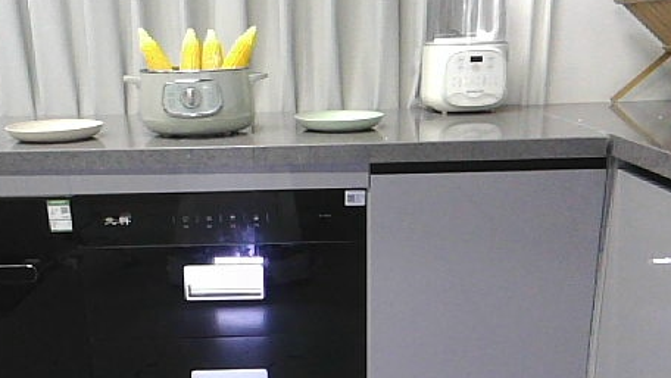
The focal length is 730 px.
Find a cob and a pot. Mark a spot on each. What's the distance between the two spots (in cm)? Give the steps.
Cob: at (237, 59), depth ≈ 154.4 cm
Pot: at (184, 103), depth ≈ 145.9 cm
Offset in the image plane ≈ 14.9 cm
Depth offset = 154.4 - 145.9 = 8.5 cm
Straight-line distance = √(offset in the image plane² + depth offset²) = √(14.9² + 8.5²) = 17.2 cm
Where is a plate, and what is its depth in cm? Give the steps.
Pixel: (64, 128)
Edges: (6, 130), (97, 130)
Size in pixels = 97 - 6 = 91 px
Real size ≈ 17.9 cm
Distance = focal length × real size / size in pixels = 730 × 17.9 / 91 = 143.6 cm
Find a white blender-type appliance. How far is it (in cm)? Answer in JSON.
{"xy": [465, 21], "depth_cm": 179.7}
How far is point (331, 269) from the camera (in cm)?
147.5
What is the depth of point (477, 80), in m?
1.763
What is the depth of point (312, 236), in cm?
146.4
